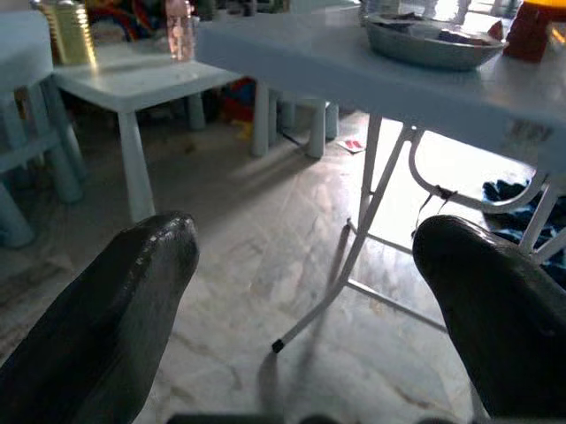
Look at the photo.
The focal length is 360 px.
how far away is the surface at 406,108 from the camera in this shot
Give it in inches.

About 13.8 in from the camera.

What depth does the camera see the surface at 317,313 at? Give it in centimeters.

Close to 91.6 cm.

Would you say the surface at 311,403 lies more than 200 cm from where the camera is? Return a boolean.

false

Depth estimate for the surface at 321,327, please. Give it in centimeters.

97.6 cm or so.

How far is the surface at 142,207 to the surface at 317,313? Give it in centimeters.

65.3 cm

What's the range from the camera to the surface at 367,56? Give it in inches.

16.1 in or so.

